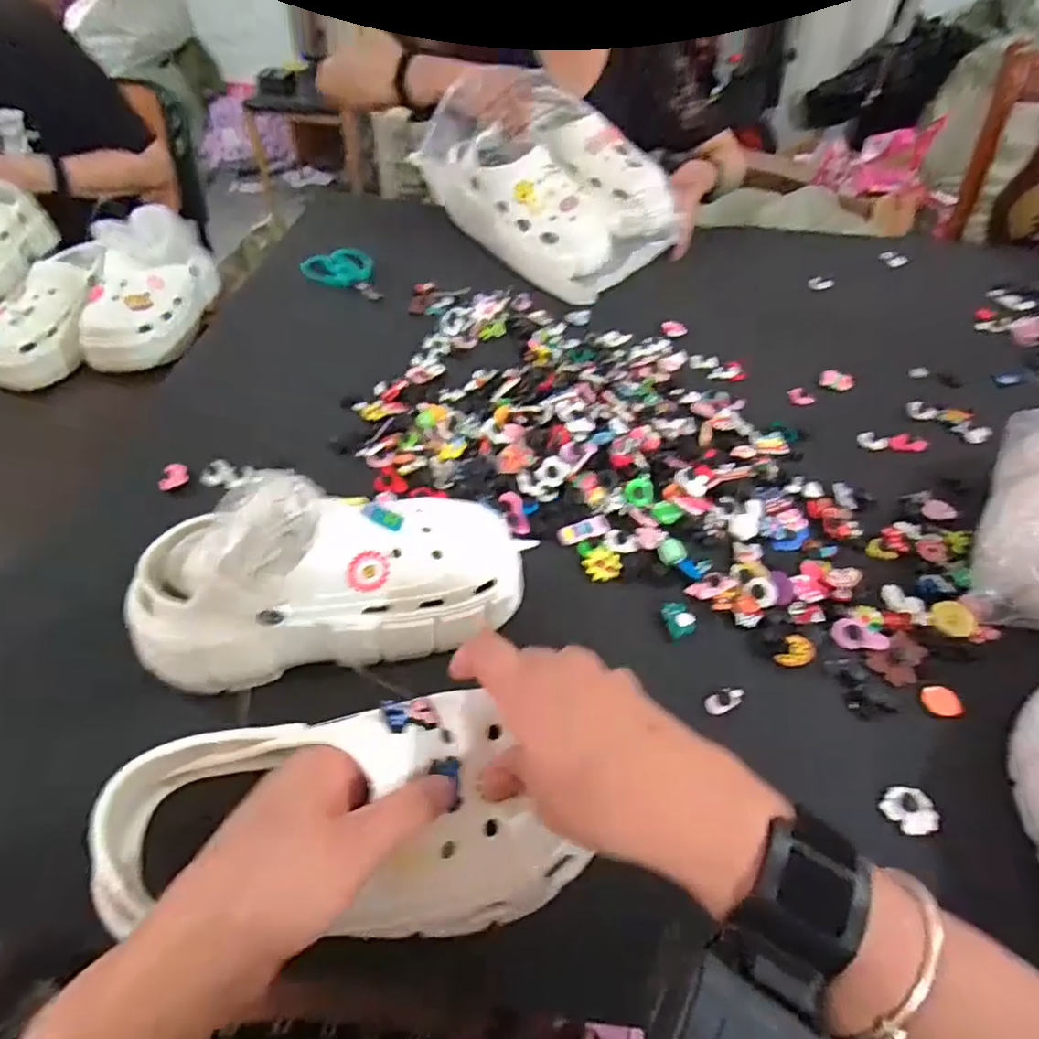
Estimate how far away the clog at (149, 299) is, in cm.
85.6
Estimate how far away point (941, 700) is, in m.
0.434
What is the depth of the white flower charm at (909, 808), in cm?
38.9
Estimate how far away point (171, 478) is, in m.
0.553
